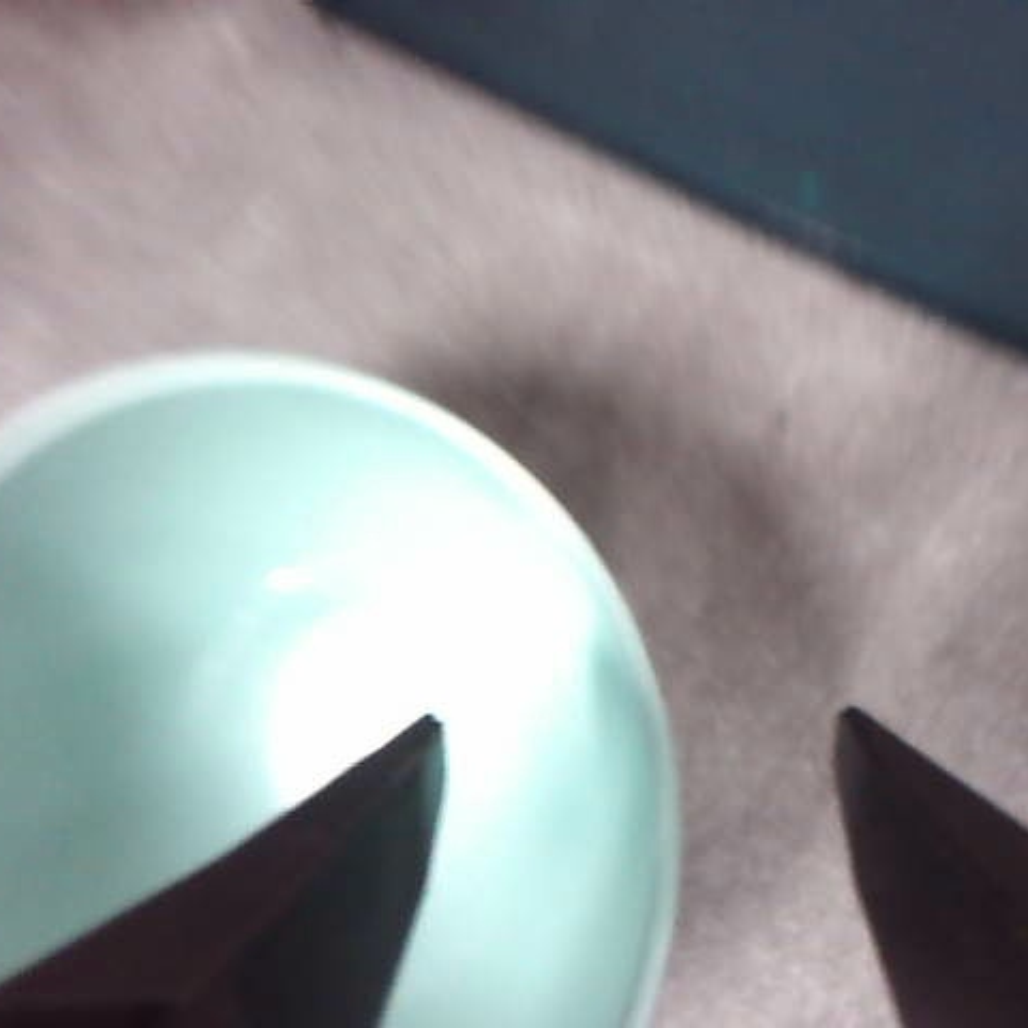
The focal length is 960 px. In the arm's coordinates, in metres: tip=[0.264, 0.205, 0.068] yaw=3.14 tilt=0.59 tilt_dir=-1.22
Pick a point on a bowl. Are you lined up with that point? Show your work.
Bowl: at (217, 686)
Going straight down, the gripper lands at: (701, 729)
Offset right in the picture ≈ -0.086 m
Offset up in the picture ≈ 0.007 m
Picture right, in the arm's axes = (cos(yaw), sin(yaw)) = (cos(3.14), sin(3.14)) = (-1.000, 0.002)
Picture up, in the arm's axes = (-sin(yaw), cos(yaw)) = (-0.002, -1.000)
Move = offset right × picture right + offset up × picture up = -0.086 × (-1.000, 0.002) + 0.007 × (-0.002, -1.000) = (0.086, -0.007) m
New position = tip + move = (0.264, 0.205) + (0.086, -0.007) = (0.350, 0.198) m
Distance to move = √(0.086² + (-0.007)²) = 0.086 m
Lined up (within 0.02 m)? 0.086 ≥ 0.02, so no
